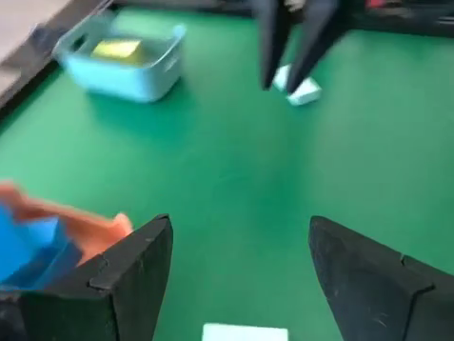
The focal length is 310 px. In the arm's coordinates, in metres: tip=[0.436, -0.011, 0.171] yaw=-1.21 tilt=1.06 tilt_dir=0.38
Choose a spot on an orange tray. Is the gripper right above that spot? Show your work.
Orange tray: pixel (95, 232)
Where the gripper would land: (236, 334)
Gap right in the image ≈ -0.120 m
Gap up in the image ≈ 0.081 m
Image right, in the arm's axes = (cos(yaw), sin(yaw)) = (cos(-1.21), sin(-1.21)) = (0.353, -0.936)
Image up, in the arm's axes = (-sin(yaw), cos(yaw)) = (0.936, 0.353)
Move = gap right * image right + gap up * image up = -0.120 * (0.353, -0.936) + 0.081 * (0.936, 0.353) = (0.033, 0.141) m
Target = tip + move = (0.436, -0.011) + (0.033, 0.141) = (0.469, 0.130) m
Distance to move = sqrt(0.033^2 + 0.141^2) = 0.145 m
Lined up (within 0.02 m)? 0.145 >= 0.02, so no
